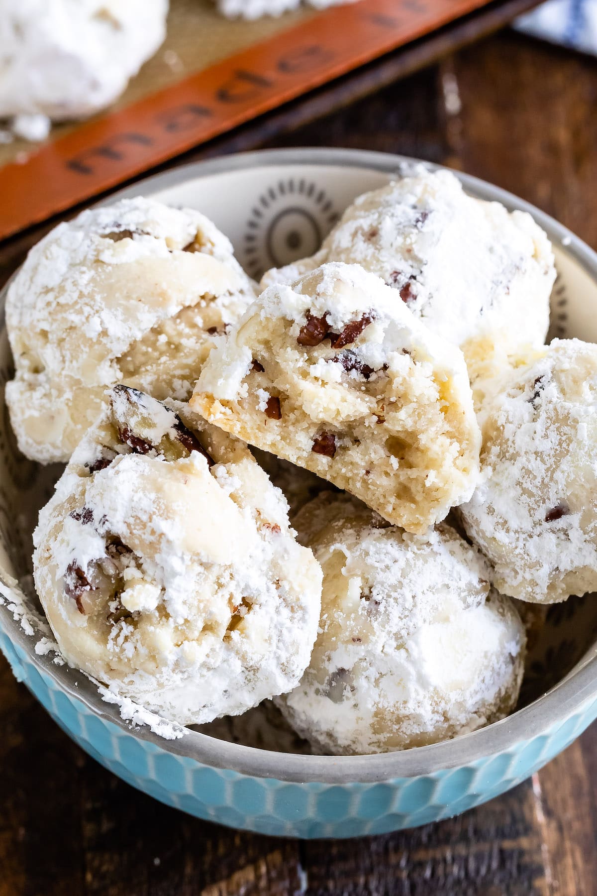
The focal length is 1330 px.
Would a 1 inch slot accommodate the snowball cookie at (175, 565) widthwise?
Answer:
No
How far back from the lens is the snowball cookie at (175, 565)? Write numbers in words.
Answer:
Six inches
